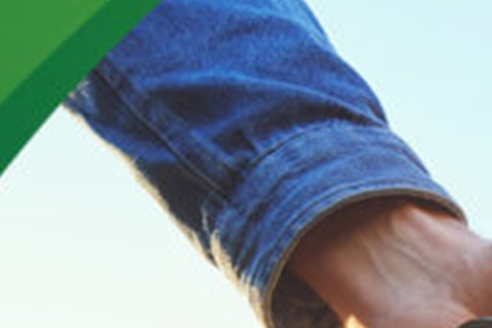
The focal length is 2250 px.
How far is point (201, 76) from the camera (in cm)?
110.6
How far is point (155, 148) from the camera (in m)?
1.125
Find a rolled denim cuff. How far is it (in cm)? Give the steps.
Position in the image: (301, 207)
Edges: (251, 303), (378, 128)
Size in pixels = sqrt((378 - 251)^2 + (303 - 128)^2) = 216 px
Physical size ≈ 10.2 cm
Distance from the camera = focal length * physical size / size in pixels = 2250 * 10.2 / 216 = 106.2 cm
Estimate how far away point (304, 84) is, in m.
1.086
